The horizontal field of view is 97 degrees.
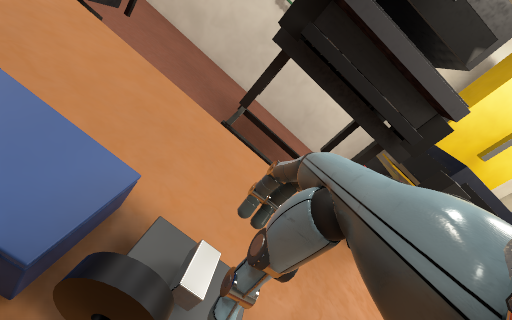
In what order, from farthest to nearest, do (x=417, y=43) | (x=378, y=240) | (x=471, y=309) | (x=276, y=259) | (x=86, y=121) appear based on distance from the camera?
(x=417, y=43), (x=86, y=121), (x=276, y=259), (x=378, y=240), (x=471, y=309)

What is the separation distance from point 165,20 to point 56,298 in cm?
506.5

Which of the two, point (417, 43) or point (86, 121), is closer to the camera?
point (86, 121)

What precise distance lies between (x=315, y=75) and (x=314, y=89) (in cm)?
279.7

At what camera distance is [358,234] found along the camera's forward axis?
7.3 cm

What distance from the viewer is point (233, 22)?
4.159 meters

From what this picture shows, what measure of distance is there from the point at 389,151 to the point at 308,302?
1.835m

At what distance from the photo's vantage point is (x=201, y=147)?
1.857ft

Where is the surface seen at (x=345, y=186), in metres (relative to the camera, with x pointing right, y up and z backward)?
(0.037, -0.011, -0.094)

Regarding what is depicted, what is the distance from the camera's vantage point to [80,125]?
0.373m

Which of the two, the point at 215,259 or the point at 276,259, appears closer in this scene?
the point at 276,259

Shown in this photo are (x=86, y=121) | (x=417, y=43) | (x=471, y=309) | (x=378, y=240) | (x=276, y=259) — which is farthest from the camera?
(x=417, y=43)

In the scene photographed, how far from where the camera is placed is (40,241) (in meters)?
0.186

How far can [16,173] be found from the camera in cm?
20.6

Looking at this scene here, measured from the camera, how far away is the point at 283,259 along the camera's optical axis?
11.5cm

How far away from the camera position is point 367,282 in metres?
0.068

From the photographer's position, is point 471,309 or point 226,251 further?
point 226,251

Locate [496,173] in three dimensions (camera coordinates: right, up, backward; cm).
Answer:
(384.9, -21.6, -365.9)

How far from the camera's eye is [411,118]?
71.05 inches

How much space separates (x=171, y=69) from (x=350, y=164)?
10.593 feet

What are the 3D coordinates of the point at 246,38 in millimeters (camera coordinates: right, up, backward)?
(-176, 2249, -4233)

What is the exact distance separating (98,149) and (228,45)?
15.107 feet

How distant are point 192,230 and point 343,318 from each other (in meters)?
0.381
